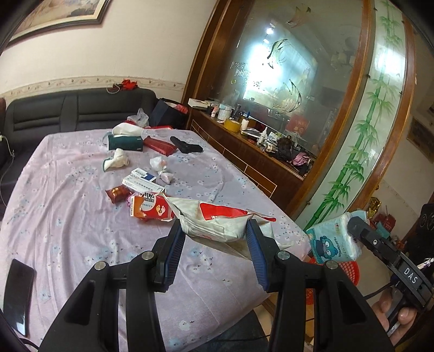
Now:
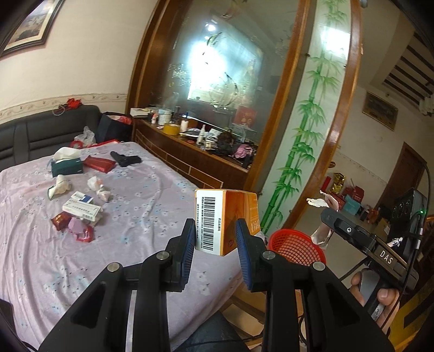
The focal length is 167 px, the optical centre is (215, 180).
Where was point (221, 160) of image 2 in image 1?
[280, 164]
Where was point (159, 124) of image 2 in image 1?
[218, 119]
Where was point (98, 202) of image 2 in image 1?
[159, 182]
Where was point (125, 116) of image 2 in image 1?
[182, 105]
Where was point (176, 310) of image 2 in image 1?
[231, 300]
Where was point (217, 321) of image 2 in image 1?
[251, 317]
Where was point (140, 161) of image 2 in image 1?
[201, 151]
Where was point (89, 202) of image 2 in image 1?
[152, 181]
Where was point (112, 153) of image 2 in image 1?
[171, 138]
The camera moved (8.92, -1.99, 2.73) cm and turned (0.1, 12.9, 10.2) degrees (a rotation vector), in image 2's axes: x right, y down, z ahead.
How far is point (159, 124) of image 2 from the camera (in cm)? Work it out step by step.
In image 1: (218, 119)
Lens distortion: too large to triangulate
Depth: about 110.7 cm
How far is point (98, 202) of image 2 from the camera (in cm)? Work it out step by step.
In image 1: (159, 182)
Lens distortion: too large to triangulate
Depth: about 43.7 cm
